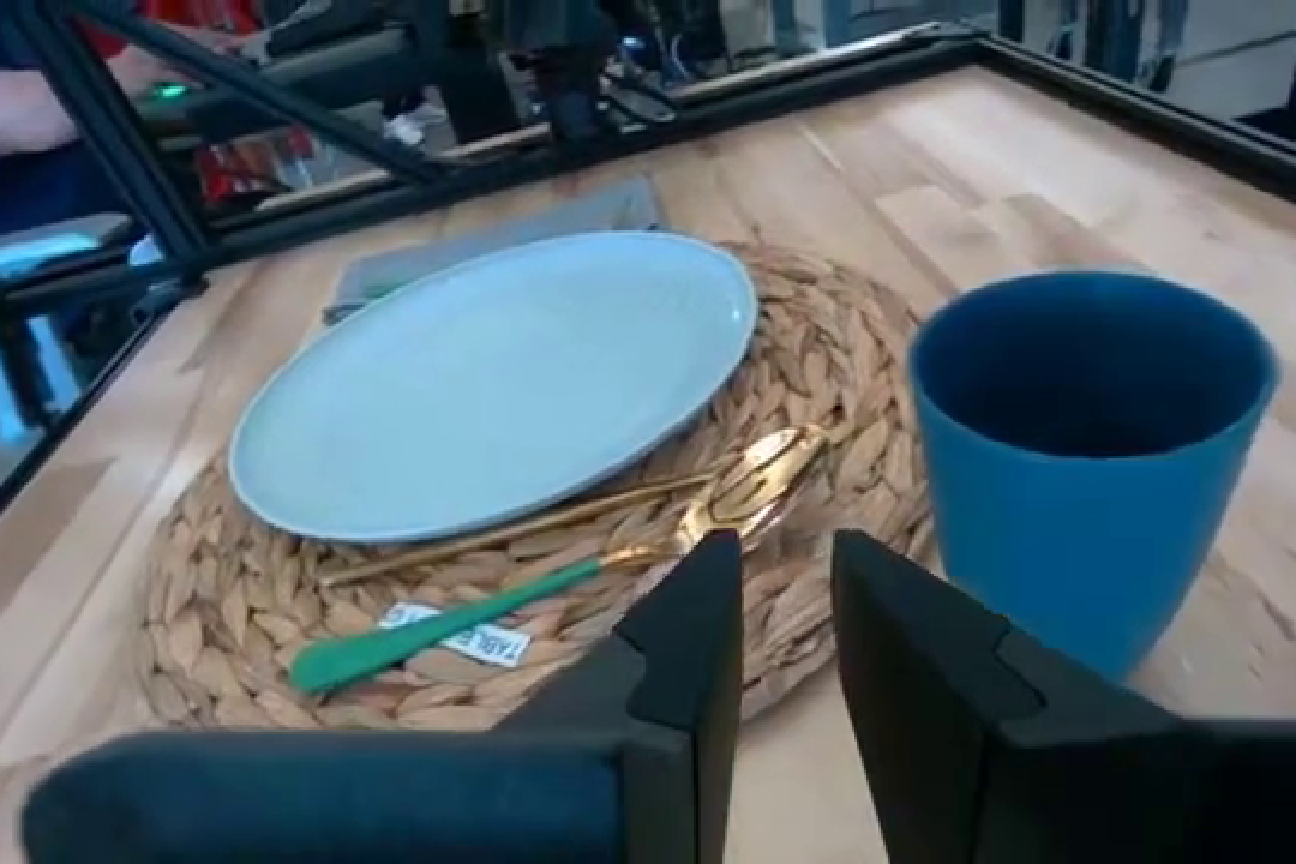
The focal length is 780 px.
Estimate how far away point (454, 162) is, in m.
0.699
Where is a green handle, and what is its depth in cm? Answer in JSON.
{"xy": [334, 661], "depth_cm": 25.7}
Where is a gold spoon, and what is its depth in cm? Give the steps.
Pixel: (740, 505)
Edges: (324, 690), (807, 471)
Size in the image = √((807 − 324)² + (690 − 471)²) = 530 px
Actual size ≈ 18.3 cm
Distance = focal length × actual size / size in the image = 780 × 18.3 / 530 = 26.9 cm
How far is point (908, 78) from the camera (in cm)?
69.2
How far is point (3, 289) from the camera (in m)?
0.678
